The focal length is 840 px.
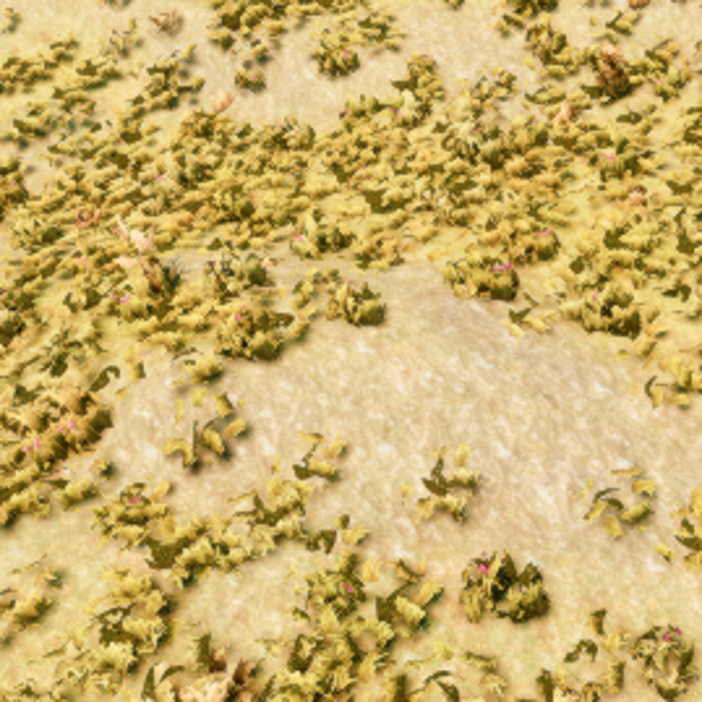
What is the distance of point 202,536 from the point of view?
7036mm

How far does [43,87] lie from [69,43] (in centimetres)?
93

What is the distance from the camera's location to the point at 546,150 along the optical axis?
1051cm

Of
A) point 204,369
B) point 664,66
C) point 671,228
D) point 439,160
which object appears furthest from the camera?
point 664,66

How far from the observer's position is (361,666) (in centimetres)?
604

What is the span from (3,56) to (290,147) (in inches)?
213

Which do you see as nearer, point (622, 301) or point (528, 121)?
point (622, 301)

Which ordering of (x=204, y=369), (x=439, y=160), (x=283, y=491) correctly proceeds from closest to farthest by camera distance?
(x=283, y=491) < (x=204, y=369) < (x=439, y=160)

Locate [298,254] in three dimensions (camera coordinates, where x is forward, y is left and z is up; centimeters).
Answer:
(993, 49, 103)

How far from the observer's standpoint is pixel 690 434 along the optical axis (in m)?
7.43

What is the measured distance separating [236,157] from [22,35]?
473 cm

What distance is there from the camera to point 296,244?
10.2m

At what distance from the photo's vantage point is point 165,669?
6236mm

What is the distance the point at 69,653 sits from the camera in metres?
6.45

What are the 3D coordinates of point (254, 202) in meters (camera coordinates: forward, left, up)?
(11.27, 1.09, 1.80)

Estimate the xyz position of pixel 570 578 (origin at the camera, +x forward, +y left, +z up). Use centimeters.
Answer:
(653, -181, -188)

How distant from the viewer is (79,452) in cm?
777

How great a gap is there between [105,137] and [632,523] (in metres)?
9.95

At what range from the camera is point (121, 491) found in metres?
7.33

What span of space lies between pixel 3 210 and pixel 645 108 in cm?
868

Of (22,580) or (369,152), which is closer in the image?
(22,580)

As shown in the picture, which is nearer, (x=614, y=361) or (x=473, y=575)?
(x=473, y=575)

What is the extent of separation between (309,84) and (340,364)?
6508 millimetres
